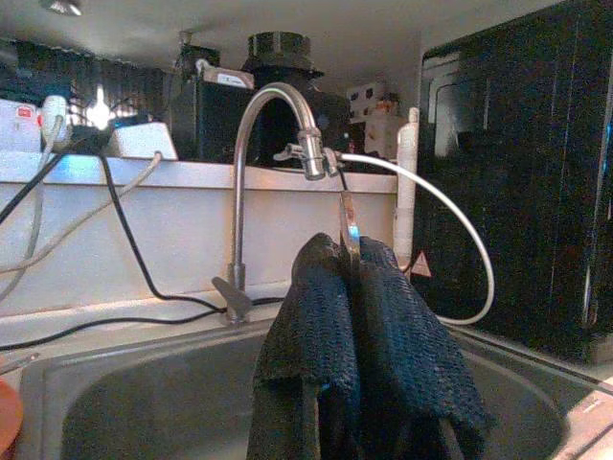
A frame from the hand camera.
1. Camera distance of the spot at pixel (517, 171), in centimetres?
53.2
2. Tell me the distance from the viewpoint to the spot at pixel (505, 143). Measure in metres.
0.543
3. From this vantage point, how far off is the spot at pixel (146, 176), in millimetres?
491
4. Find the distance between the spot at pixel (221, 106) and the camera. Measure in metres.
0.680
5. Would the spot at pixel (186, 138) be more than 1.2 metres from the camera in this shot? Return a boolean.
false
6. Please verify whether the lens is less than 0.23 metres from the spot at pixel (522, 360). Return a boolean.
false
